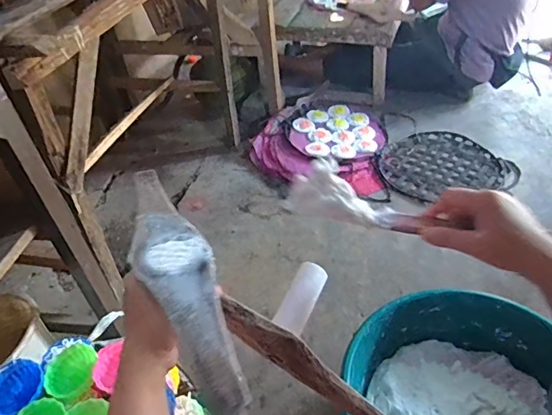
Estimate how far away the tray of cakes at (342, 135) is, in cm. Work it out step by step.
Edges: (286, 127), (386, 135)
Actual size ≈ 37.0 cm
Apparent size = √((386 - 286)² + (135 - 127)²) = 100 px
Focal length ≈ 450 px
Depth = focal length · actual size / apparent size = 450 · 37.0 / 100 = 166.5 cm
